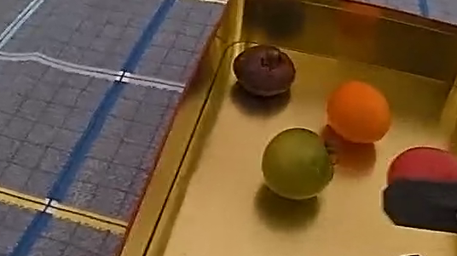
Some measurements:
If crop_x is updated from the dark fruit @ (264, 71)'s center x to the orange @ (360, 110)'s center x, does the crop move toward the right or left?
right
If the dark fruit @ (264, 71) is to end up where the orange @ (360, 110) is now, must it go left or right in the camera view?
right
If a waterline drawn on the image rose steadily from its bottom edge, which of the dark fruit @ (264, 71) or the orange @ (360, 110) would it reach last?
the dark fruit
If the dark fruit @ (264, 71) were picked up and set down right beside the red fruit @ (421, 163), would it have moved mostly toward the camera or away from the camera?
toward the camera
